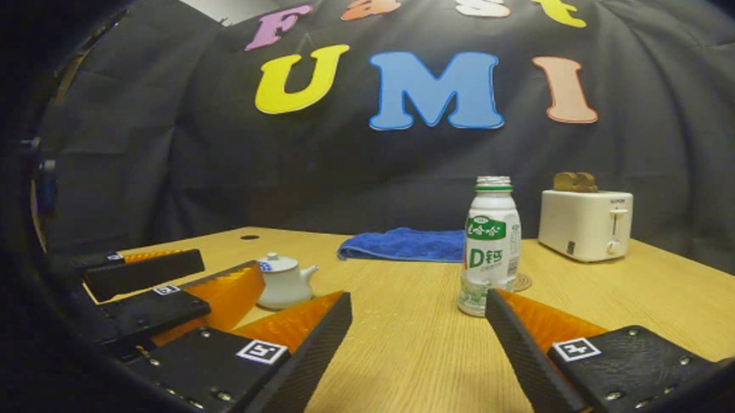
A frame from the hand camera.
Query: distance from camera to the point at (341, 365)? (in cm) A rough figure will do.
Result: Roughly 18cm.
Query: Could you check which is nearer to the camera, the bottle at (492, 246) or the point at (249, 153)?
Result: The bottle at (492, 246).
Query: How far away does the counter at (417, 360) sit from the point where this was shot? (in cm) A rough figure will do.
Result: Roughly 18cm.
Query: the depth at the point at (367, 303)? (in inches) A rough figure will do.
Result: Roughly 12in.
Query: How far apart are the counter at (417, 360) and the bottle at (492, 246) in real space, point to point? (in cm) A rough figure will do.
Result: Roughly 15cm.
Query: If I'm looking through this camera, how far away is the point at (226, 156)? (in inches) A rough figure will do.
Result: Roughly 30in.
